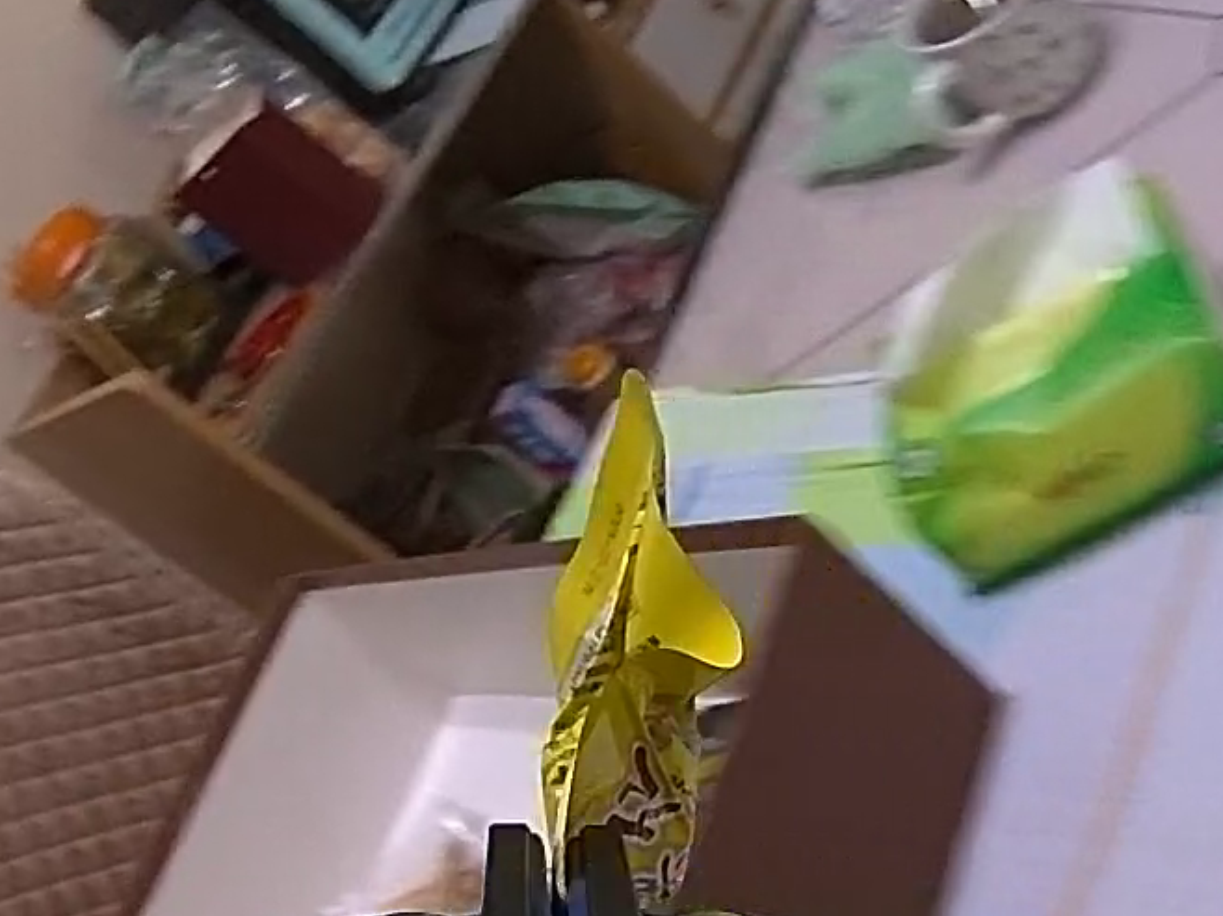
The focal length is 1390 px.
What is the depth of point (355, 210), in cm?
119.8
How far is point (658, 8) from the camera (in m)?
1.43
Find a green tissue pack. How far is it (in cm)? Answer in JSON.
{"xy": [1067, 376], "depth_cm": 45.2}
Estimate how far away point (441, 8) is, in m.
1.35
